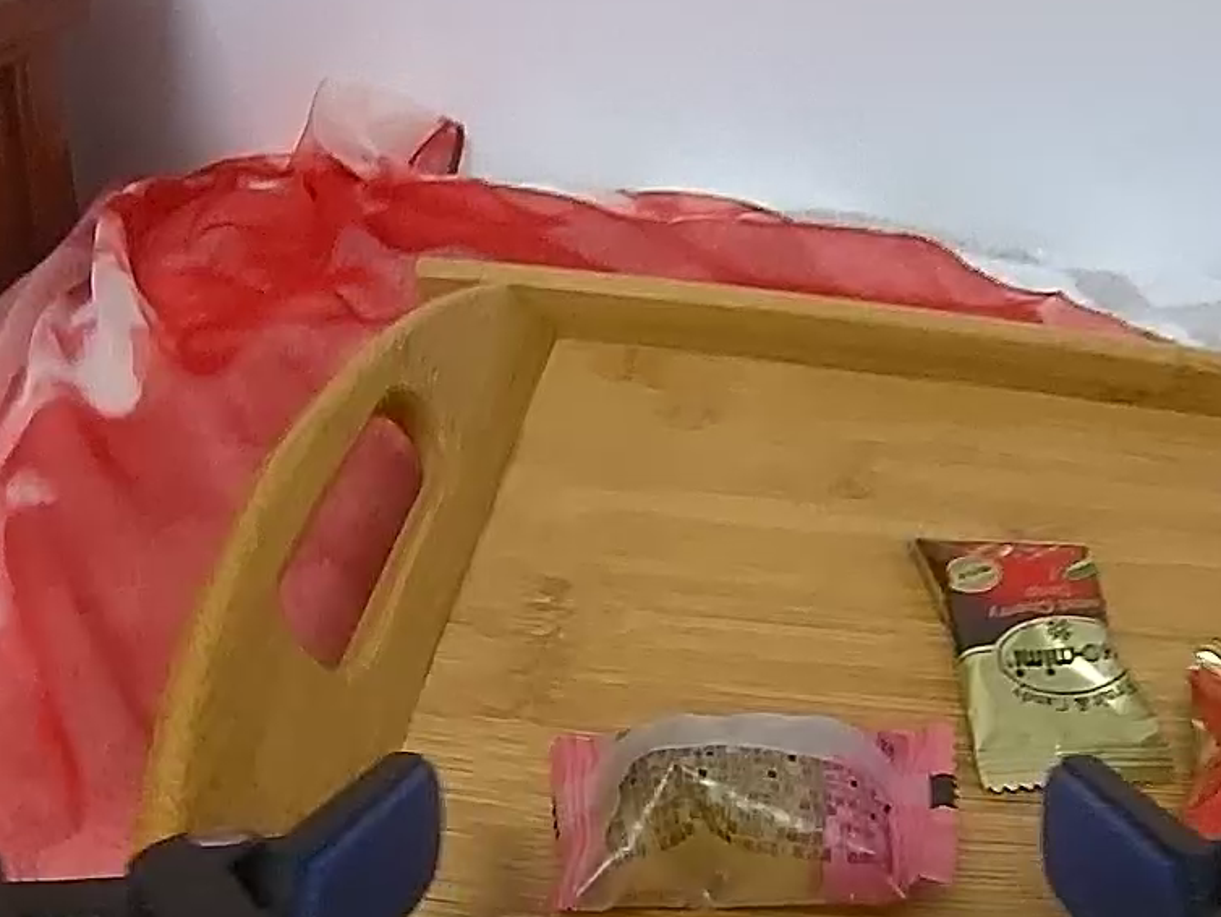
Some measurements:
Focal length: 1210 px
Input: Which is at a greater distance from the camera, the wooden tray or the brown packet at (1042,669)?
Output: the wooden tray
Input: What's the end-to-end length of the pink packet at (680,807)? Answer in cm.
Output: 6.4 centimetres
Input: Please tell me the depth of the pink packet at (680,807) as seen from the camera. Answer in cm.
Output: 17.5 centimetres
